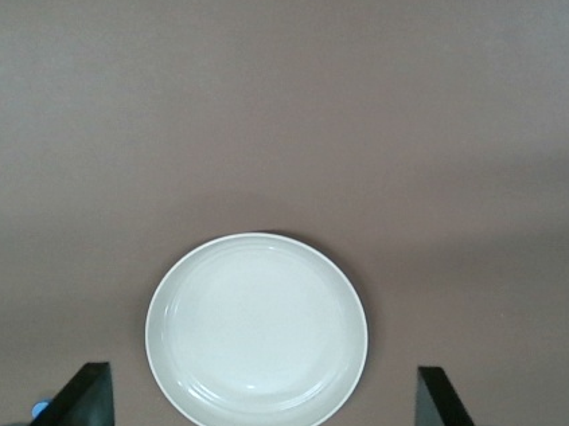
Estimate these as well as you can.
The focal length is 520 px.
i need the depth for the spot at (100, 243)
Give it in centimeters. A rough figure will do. The camera is 48 cm from the spot at (100, 243).
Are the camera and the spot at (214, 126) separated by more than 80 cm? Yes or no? no
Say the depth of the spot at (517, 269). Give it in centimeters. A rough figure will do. Close to 46 cm.
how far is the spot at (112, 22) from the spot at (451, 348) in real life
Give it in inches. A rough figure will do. It comes to 17 in.
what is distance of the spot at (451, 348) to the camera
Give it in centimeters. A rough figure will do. Close to 48 cm.
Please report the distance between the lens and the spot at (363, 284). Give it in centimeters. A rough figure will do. 47 cm.
